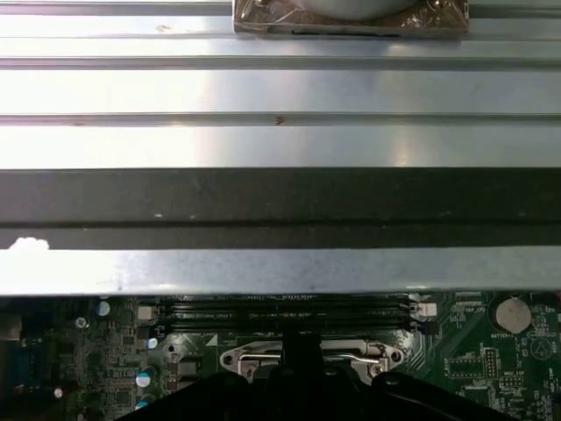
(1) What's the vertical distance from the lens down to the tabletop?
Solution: 9.0 inches.
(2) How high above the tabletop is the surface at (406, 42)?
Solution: 0.0 inches.
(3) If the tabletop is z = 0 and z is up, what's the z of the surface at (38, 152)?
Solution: 0.0 inches.
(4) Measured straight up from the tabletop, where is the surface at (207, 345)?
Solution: 1.1 inches.
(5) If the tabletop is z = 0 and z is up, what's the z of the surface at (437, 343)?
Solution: 1.1 inches.
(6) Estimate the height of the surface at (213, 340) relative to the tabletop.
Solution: 1.1 inches.
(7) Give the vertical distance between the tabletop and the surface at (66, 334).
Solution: 1.1 inches.
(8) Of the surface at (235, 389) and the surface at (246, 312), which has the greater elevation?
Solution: The surface at (235, 389).
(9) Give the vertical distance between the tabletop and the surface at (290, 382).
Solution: 4.7 inches.
